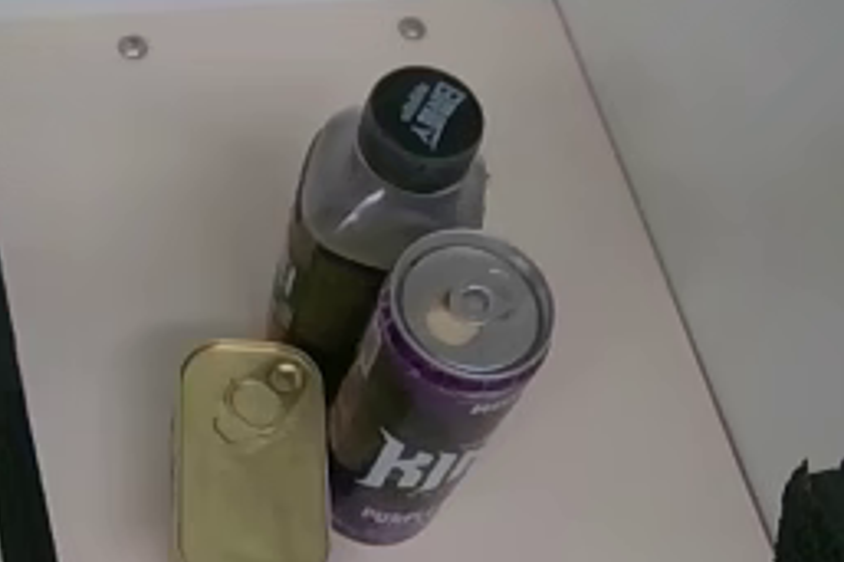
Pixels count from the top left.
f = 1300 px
What's the grasp width for the black cap near (418, 129)? No need to be exact. Reply in plain English. -> Width-wise, the black cap near (418, 129) comes in at 4 centimeters.
Give the depth of the black cap near (418, 129) relative to the camera. No need to be exact. Reply in plain English. -> From where the picture was taken, the black cap near (418, 129) is about 42 centimeters away.
Q: distance between the can near (464, 327) and the black cap near (418, 129)? No need to be exact. Reply in plain English. -> The actual distance between the can near (464, 327) and the black cap near (418, 129) is close to 7 centimeters.
